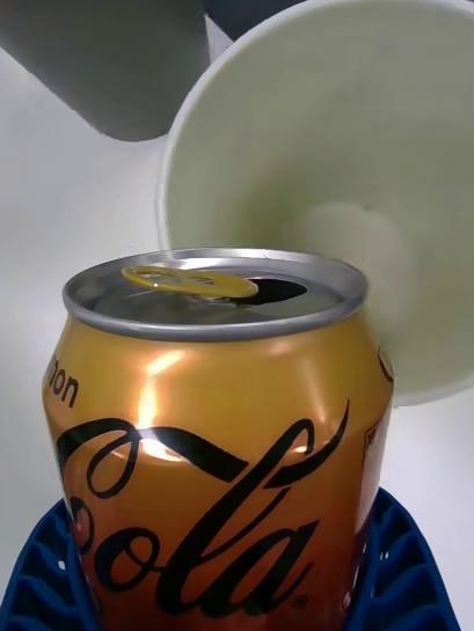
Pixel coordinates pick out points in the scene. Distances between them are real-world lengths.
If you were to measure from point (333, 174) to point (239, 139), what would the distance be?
4.93 inches

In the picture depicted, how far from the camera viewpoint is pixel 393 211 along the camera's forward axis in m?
0.41

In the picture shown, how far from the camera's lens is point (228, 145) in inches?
11.34

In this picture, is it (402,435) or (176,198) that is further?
(402,435)

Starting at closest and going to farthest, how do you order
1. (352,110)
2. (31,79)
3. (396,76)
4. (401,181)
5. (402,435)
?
(396,76) → (352,110) → (401,181) → (402,435) → (31,79)

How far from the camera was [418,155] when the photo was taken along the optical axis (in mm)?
341

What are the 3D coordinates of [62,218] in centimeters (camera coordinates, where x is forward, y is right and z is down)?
(52.6, -20.2, -11.2)

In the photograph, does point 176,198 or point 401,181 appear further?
point 401,181

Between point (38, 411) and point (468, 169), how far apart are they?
46.2 centimetres

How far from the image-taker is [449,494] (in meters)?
0.42

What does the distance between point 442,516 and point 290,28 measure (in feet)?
1.36

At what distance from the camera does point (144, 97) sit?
43.5 centimetres

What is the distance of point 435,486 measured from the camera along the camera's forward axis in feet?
1.38

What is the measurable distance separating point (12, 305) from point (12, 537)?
25.6 cm

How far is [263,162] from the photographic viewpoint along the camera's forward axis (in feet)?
1.10

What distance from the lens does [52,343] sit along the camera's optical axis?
502 millimetres

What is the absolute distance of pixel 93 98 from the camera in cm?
42.7

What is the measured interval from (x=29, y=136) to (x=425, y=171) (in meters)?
0.46

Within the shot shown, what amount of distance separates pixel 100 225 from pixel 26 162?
0.13 metres

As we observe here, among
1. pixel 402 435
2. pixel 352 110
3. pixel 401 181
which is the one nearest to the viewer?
pixel 352 110

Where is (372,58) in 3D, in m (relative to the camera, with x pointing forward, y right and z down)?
(0.276, 0.080, -0.153)

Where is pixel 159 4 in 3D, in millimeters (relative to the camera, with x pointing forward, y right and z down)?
(336, -56, -226)
